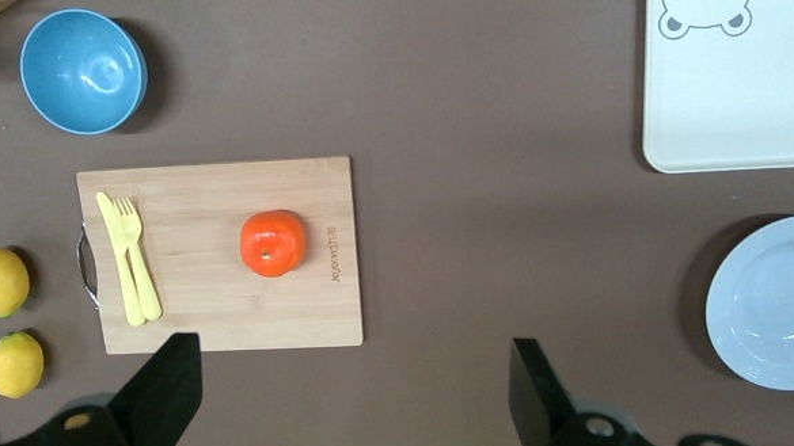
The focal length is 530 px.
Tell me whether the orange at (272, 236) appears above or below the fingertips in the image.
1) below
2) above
2
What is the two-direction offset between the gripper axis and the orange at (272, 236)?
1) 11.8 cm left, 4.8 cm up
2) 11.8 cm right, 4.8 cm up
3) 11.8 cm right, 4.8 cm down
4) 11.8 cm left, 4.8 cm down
4
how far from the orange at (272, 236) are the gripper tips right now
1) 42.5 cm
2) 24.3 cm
1
